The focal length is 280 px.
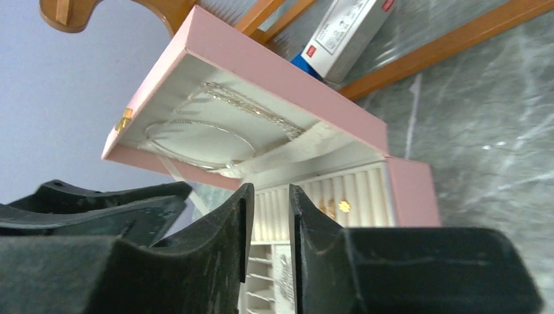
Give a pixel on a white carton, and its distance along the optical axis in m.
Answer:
(349, 29), 0.304 m

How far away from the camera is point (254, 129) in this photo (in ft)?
0.820

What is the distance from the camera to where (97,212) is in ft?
0.638

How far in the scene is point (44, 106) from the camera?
510 mm

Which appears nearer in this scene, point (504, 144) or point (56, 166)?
point (504, 144)

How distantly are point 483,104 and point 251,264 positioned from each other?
313 mm

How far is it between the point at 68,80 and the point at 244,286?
1.630 ft

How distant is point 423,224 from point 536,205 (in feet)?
0.267

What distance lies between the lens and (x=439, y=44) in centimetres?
26.2

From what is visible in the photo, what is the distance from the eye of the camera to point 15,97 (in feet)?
1.590

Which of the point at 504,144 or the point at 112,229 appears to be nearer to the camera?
the point at 112,229

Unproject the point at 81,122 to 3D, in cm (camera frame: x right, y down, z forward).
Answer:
(-39.1, -6.6, 54.8)

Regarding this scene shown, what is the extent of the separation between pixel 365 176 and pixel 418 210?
0.052m

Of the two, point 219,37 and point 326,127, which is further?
point 326,127

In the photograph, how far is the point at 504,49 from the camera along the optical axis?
241 mm

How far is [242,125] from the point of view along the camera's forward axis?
0.245 m

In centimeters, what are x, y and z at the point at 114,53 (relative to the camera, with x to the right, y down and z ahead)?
(-33.8, -20.6, 56.7)

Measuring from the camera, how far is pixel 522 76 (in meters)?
0.230
